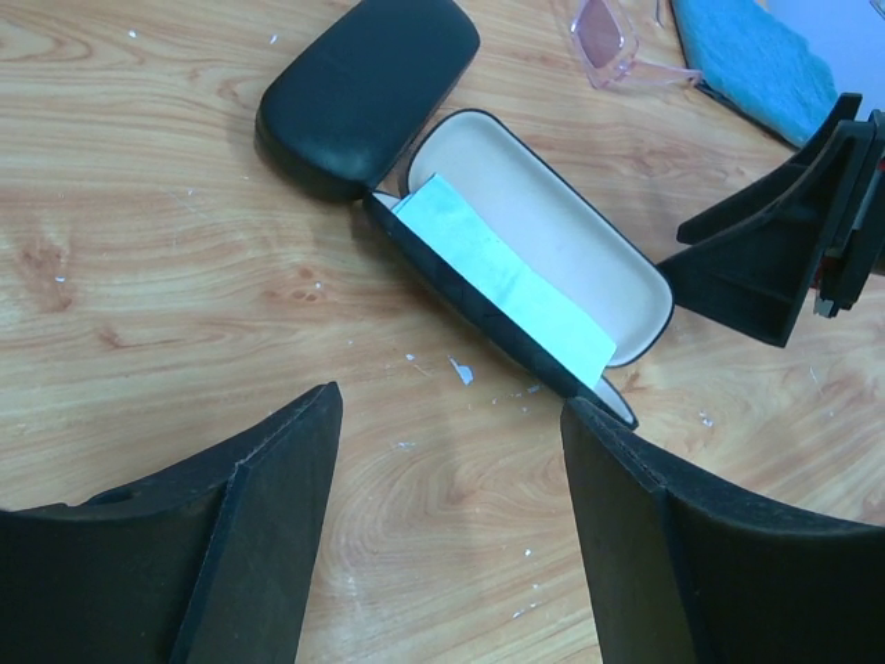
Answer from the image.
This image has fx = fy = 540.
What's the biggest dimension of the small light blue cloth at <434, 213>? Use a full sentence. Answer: The object referred to as the small light blue cloth at <434, 213> is roughly 11.9 centimetres long.
